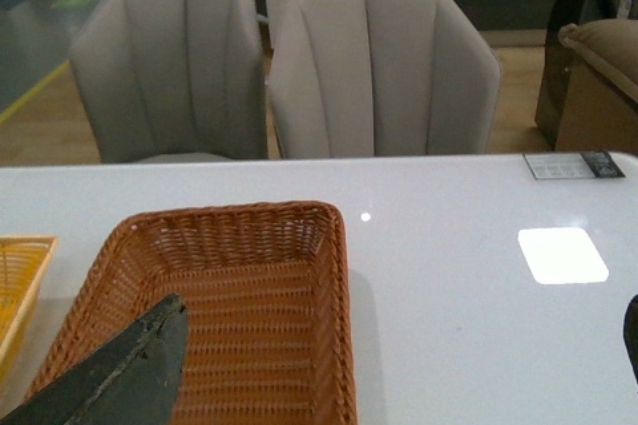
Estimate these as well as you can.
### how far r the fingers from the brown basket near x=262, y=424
37.4 cm in a straight line.

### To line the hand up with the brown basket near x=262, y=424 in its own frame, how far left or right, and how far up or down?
Shift 8.9 cm to the left and 30.6 cm down.

